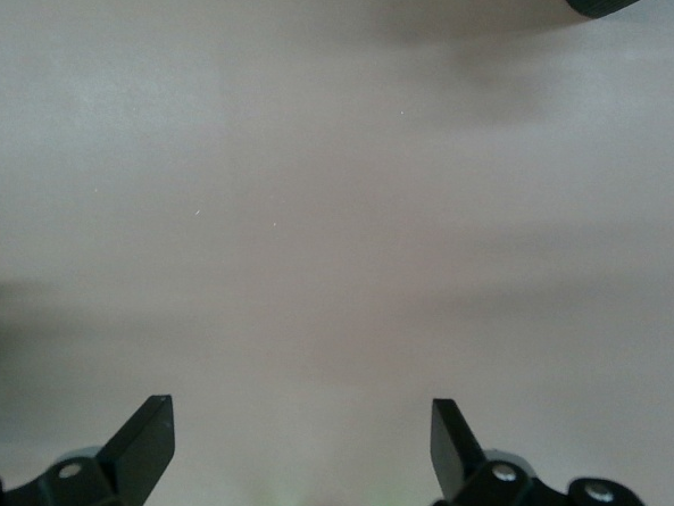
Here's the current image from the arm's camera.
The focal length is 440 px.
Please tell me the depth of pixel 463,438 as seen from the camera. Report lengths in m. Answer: Approximately 0.120 metres
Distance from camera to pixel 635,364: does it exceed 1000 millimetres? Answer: Nope
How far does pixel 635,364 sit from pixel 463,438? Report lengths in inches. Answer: Approximately 24.5 inches
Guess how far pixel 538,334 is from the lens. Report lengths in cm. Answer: Approximately 59.6 centimetres
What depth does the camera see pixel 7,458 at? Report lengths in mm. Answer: Approximately 642 millimetres
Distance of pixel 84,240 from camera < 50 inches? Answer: Yep
